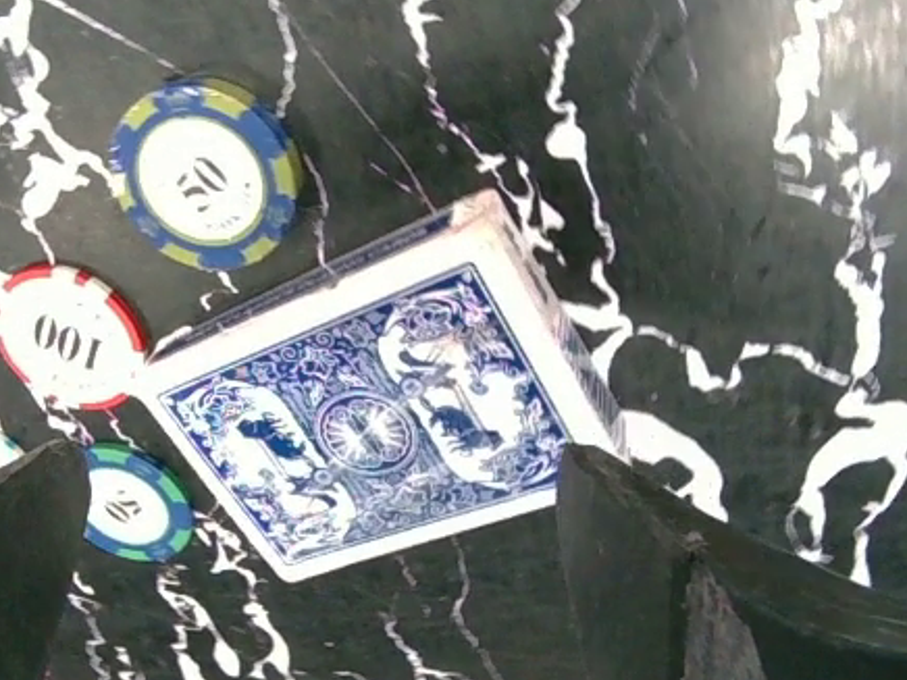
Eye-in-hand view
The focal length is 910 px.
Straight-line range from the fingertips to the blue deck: 1.7 inches.
